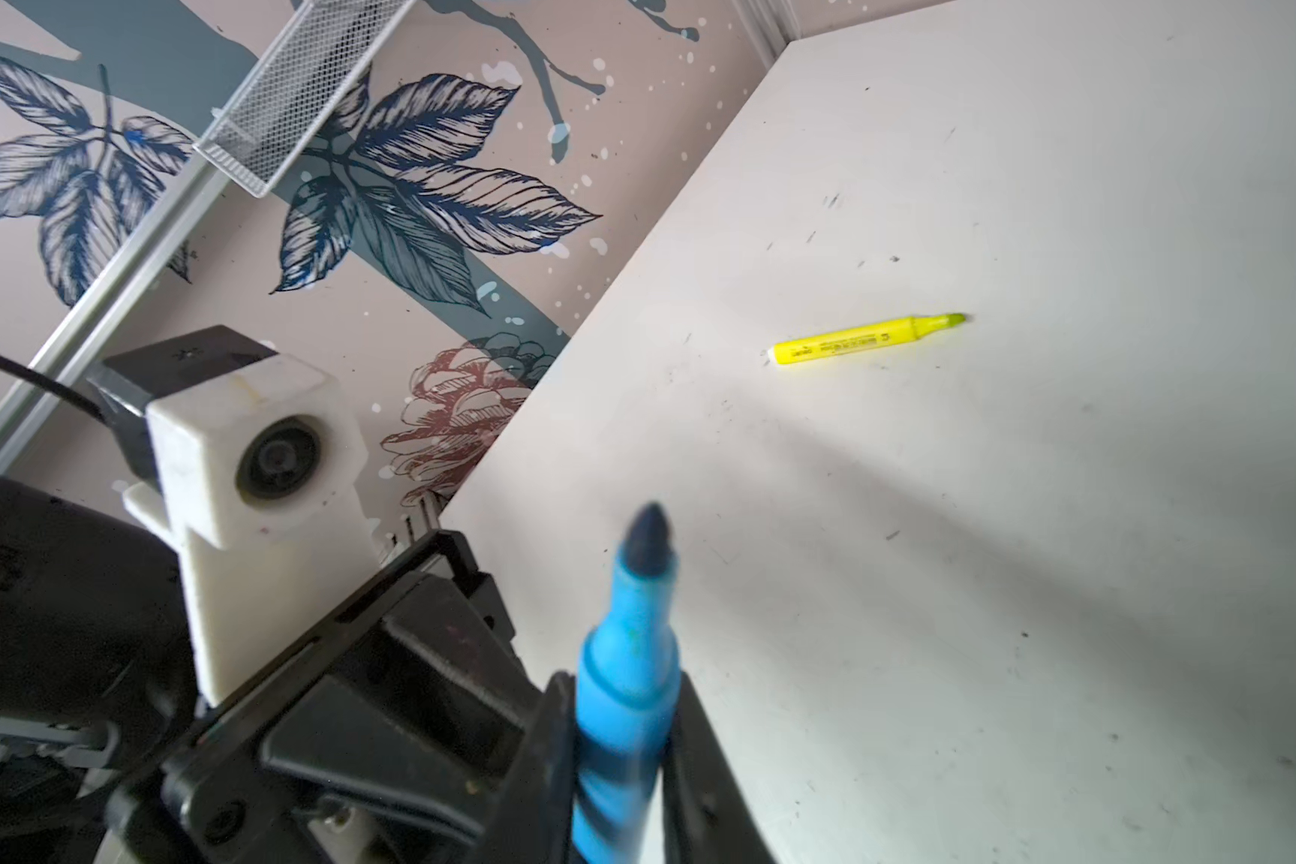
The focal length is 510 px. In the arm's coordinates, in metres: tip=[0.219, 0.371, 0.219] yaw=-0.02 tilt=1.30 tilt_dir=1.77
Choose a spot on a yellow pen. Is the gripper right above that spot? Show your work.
Yellow pen: at (864, 340)
Spot straight below the gripper: (914, 815)
Error right in the image ≈ 0.062 m, after correcting for the viewing angle (in raw pixels, the point is left of the landing spot)
Error up in the image ≈ 0.231 m
Image right, in the arm's axes = (cos(yaw), sin(yaw)) = (cos(-0.02), sin(-0.02)) = (1.000, -0.020)
Image up, in the arm's axes = (-sin(yaw), cos(yaw)) = (0.020, 1.000)
Move = error right × image right + error up × image up = 0.062 × (1.000, -0.020) + 0.231 × (0.020, 1.000) = (0.067, 0.230) m
Goal = tip + move = (0.219, 0.371) + (0.067, 0.230) = (0.286, 0.601) m
Distance to move = √(0.067² + 0.230²) = 0.240 m
Lined up (within 0.02 m)? 0.240 ≥ 0.02, so no
